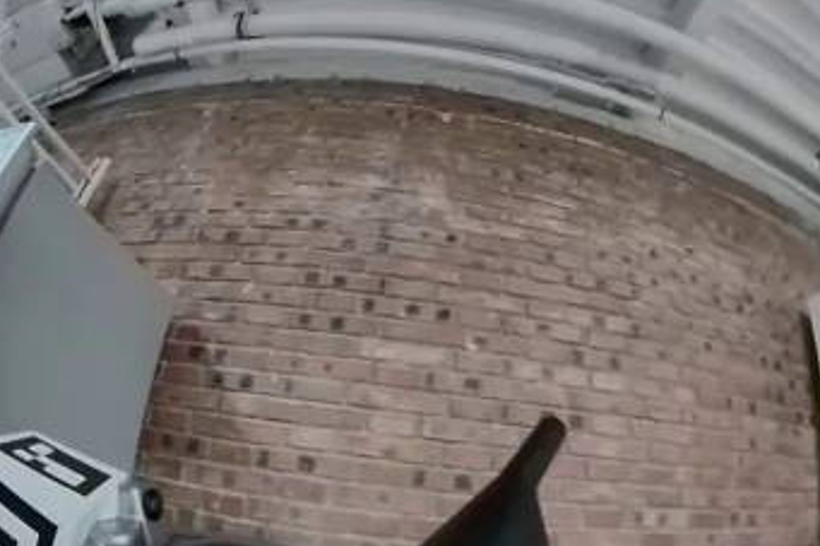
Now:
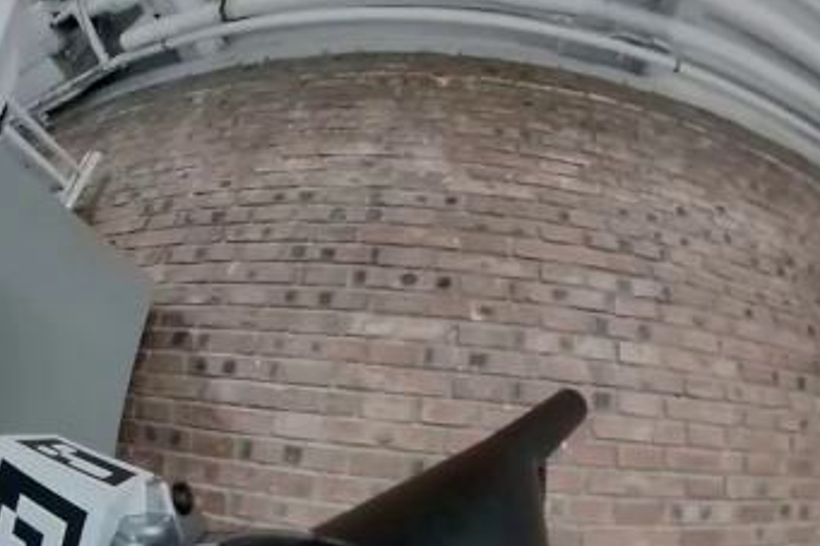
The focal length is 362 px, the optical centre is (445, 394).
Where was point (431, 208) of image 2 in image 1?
[433, 243]
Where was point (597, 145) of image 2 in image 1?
[583, 189]
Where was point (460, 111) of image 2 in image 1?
[461, 150]
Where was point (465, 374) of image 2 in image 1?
[461, 396]
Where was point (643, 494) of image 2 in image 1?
[609, 502]
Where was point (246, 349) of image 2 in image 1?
[262, 366]
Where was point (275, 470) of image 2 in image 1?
[290, 477]
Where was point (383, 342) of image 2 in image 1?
[389, 366]
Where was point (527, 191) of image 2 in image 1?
[519, 232]
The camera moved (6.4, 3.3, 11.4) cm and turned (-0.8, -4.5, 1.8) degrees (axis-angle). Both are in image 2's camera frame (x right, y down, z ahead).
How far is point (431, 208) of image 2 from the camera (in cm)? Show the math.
In image 1: (433, 243)
Lens distortion: too large to triangulate
Depth ≈ 85.3 cm
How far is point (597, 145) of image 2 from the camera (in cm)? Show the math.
In image 1: (583, 189)
Lens distortion: too large to triangulate
Depth ≈ 94.8 cm
